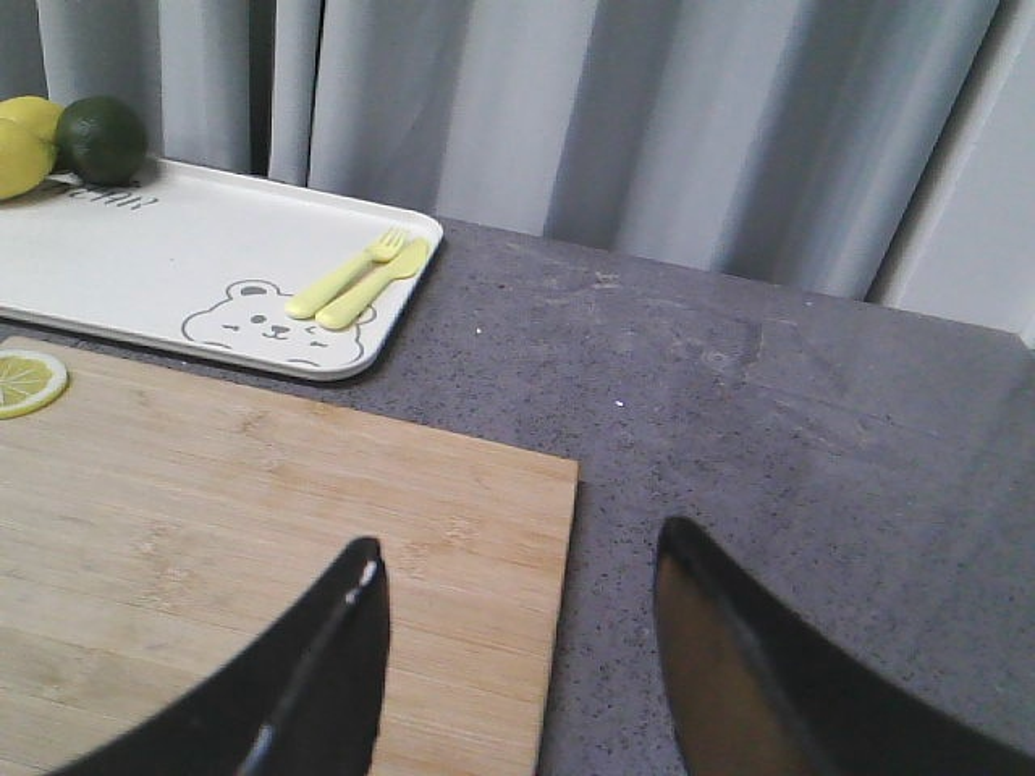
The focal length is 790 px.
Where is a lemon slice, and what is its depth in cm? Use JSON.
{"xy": [34, 379], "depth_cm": 41.8}
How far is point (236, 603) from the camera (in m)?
0.327
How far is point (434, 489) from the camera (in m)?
0.402
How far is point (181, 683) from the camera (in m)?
0.295
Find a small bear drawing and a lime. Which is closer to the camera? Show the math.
Small bear drawing: at (249, 324), depth ≈ 52.5 cm
Lime: at (102, 138), depth ≈ 62.9 cm
Depths: 52.5 < 62.9
Closer: small bear drawing
